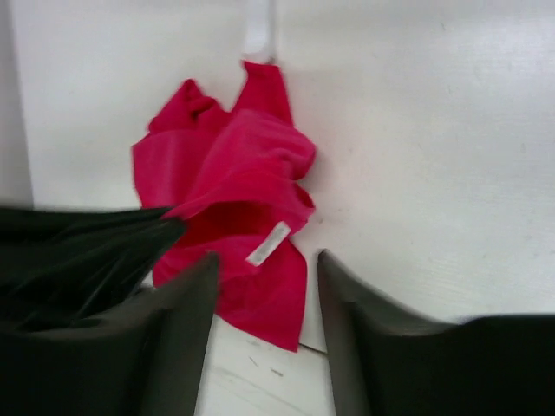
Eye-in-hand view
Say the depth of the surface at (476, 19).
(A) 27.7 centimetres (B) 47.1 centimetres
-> A
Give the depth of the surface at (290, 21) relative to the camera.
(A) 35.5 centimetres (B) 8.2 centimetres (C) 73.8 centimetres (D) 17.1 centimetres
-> A
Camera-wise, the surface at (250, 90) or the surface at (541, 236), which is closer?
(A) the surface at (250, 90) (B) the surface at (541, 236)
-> B
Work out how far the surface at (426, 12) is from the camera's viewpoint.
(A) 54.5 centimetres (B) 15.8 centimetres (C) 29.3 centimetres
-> C
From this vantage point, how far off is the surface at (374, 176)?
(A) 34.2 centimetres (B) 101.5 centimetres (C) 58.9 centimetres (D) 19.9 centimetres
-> A
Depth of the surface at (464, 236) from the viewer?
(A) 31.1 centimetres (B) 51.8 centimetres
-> A
